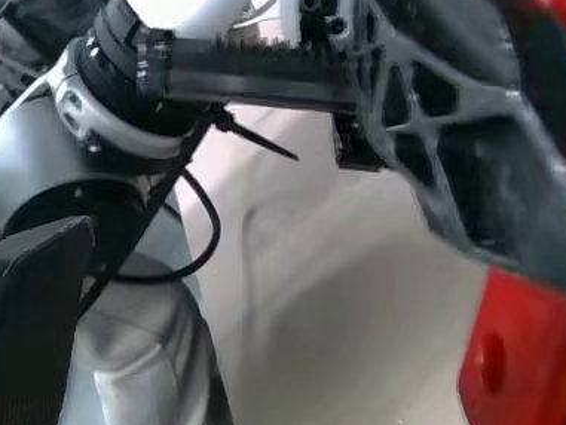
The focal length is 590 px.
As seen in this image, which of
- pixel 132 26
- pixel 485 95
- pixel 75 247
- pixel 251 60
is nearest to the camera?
pixel 485 95

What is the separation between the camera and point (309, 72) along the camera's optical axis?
0.554 ft

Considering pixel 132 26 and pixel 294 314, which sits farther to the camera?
pixel 294 314

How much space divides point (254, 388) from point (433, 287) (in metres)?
0.095

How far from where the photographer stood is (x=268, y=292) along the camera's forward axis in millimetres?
304

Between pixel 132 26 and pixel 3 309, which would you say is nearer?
pixel 3 309

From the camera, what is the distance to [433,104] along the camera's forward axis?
7.0cm

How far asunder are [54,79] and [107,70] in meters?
0.037

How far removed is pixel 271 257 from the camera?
0.317 m

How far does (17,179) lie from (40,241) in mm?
188

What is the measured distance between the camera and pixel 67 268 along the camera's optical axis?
88mm

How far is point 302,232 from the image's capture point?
31.1 cm

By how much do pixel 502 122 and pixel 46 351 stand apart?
63 millimetres

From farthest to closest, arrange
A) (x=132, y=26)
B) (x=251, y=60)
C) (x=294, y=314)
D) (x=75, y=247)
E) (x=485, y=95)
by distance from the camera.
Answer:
(x=294, y=314) → (x=132, y=26) → (x=251, y=60) → (x=75, y=247) → (x=485, y=95)

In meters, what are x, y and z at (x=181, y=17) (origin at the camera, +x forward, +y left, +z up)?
(0.209, 0.037, 0.071)

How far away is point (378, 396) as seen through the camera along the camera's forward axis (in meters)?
0.231

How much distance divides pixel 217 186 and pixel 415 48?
1.082ft

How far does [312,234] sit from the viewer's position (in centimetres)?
30.5

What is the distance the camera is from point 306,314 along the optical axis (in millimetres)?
278

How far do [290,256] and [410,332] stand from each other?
8.7cm

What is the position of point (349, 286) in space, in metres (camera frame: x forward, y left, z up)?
(0.269, -0.030, -0.033)

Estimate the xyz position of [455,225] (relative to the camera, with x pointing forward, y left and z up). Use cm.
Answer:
(6.7, -1.9, -0.1)
